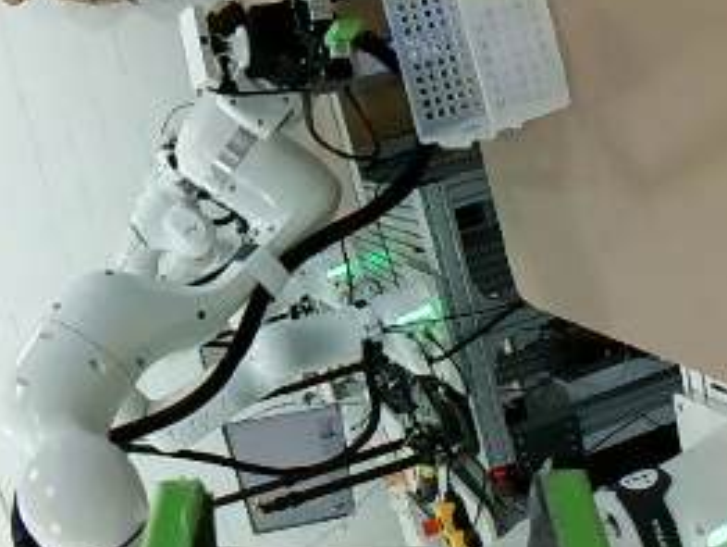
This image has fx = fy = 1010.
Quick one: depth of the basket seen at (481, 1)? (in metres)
approximately 0.75 m

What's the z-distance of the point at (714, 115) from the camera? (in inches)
approximately 23 in

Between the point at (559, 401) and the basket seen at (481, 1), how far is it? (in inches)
approximately 62 in

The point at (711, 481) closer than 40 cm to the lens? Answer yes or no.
no

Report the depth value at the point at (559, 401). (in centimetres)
approximately 219 cm

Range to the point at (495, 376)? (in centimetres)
approximately 200 cm

